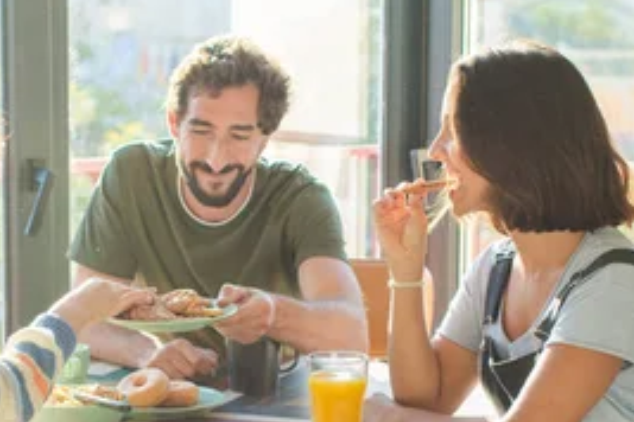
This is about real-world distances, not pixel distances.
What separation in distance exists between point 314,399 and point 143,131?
1.53 meters

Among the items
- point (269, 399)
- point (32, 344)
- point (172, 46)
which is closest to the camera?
point (32, 344)

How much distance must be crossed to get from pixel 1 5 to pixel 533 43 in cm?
135

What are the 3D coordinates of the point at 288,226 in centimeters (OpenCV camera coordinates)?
(-5, 3, 304)

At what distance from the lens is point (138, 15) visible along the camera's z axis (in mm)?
3547

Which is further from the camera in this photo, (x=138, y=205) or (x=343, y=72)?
(x=343, y=72)

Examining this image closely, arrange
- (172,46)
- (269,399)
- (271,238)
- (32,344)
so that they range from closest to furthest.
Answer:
(32,344) → (269,399) → (271,238) → (172,46)

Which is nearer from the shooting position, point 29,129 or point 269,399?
point 269,399

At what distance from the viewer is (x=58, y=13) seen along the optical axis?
3.38 meters

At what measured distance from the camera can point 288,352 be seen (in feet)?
9.07

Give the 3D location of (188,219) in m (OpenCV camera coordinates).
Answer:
(-0.23, 0.01, 3.05)

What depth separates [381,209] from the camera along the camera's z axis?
98.4 inches

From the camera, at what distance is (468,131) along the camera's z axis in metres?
2.34

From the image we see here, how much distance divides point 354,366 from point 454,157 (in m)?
0.36

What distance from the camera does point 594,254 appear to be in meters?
2.27

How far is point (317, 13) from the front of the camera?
12.6 ft

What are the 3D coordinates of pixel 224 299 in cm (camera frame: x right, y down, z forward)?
(-14, 13, 260)

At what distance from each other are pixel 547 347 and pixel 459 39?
5.72 ft

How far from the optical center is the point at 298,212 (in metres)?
3.03

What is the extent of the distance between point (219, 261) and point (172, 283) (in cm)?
9

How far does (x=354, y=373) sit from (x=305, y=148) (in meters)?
1.74

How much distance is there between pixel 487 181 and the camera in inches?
91.8

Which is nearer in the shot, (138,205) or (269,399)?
(269,399)
